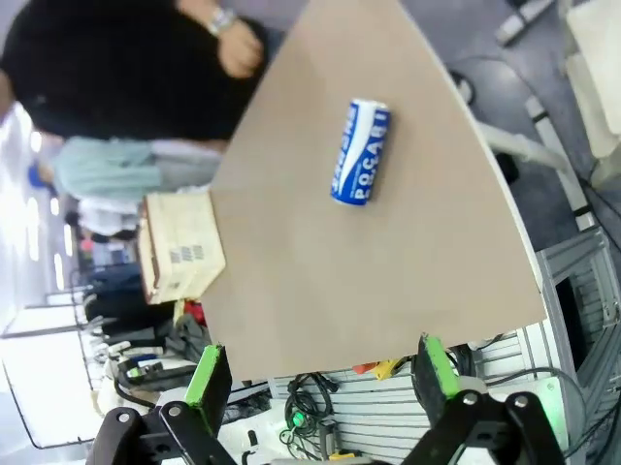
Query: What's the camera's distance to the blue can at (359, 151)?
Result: From the viewpoint of this photo, the blue can at (359, 151) is 43.6 centimetres away.
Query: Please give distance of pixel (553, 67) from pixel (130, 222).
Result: The straight-line distance between pixel (553, 67) and pixel (130, 222) is 383.6 centimetres.
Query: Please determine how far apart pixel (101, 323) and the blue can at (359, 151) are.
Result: A straight line from pixel (101, 323) to the blue can at (359, 151) would be 189.6 centimetres long.
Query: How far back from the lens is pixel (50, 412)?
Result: From the viewpoint of this photo, pixel (50, 412) is 168.3 centimetres away.
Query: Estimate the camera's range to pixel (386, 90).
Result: In this image, the depth of pixel (386, 90) is roughly 43.9 centimetres.
